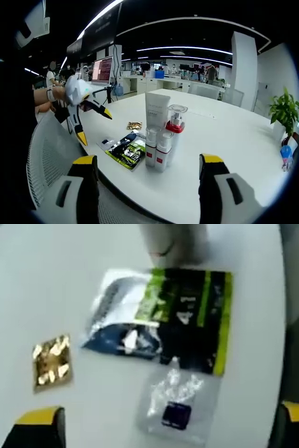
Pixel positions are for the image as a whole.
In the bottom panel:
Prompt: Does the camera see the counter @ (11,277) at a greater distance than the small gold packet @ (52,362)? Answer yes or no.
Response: yes

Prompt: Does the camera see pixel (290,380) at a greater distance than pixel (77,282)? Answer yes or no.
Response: no

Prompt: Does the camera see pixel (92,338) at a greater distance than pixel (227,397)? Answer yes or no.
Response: yes

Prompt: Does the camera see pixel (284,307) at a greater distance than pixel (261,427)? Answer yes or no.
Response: yes

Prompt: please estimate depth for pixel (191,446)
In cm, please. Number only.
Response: 14.8

